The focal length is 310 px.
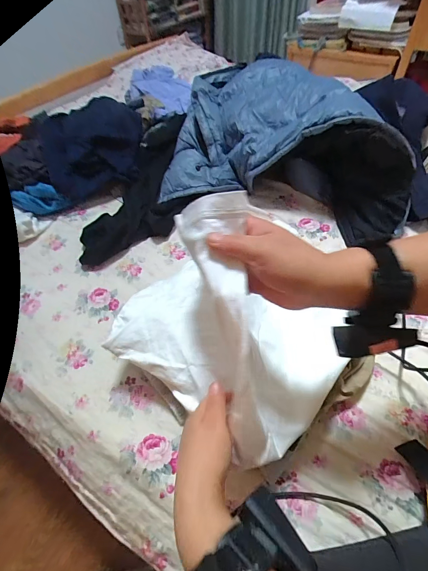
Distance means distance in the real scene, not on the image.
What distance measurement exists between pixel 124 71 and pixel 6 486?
1367mm

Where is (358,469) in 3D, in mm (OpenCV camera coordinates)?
(188, 238, 396)

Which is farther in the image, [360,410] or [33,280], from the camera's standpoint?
[33,280]

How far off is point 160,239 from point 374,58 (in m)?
1.161

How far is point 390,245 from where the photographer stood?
0.852 ft

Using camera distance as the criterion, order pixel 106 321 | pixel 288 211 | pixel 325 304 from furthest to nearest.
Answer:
1. pixel 288 211
2. pixel 106 321
3. pixel 325 304

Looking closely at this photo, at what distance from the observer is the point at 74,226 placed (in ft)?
2.382

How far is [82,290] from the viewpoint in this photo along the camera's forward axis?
0.608 meters

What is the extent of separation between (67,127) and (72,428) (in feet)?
2.418

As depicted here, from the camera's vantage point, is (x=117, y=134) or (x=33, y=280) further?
(x=117, y=134)

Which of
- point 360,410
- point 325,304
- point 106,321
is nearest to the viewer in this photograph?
point 325,304

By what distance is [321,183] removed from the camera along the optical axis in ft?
2.331

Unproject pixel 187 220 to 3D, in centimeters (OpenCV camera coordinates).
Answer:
(-2.7, -6.7, 31.5)

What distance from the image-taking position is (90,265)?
642mm

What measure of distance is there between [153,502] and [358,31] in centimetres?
156.7

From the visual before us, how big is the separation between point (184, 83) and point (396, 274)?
1059 millimetres

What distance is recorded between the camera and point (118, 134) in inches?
30.02

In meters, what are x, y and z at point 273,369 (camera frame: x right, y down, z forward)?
(0.078, 0.109, 0.400)

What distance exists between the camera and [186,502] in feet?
0.794

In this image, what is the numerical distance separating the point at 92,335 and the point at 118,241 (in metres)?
0.230

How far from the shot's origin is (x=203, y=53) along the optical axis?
3.975 feet

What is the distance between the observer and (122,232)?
677 mm

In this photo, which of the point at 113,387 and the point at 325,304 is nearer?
the point at 325,304
